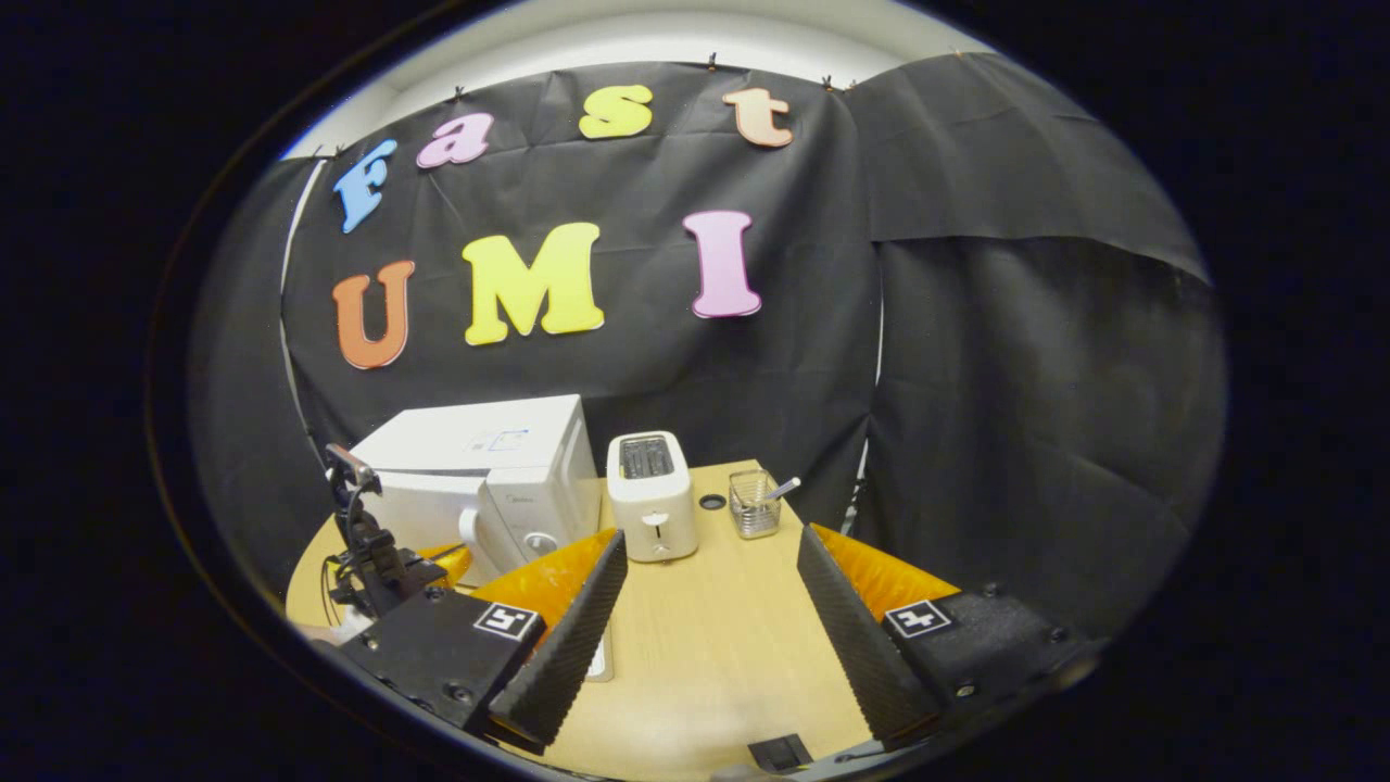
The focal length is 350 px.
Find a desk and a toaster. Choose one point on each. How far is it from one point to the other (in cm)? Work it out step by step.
Desk: at (705, 641), depth: about 35.4 cm
Toaster: at (648, 494), depth: about 46.3 cm
Offset across the image: about 22.6 cm
Depth offset = 46.3 - 35.4 = 10.9 cm
Distance = sqrt(offset across the image^2 + depth offset^2) = sqrt(22.6^2 + 10.9^2) = 25.1 cm
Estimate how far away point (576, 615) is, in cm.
7.6
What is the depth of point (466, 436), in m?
0.452
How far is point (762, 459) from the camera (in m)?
0.970
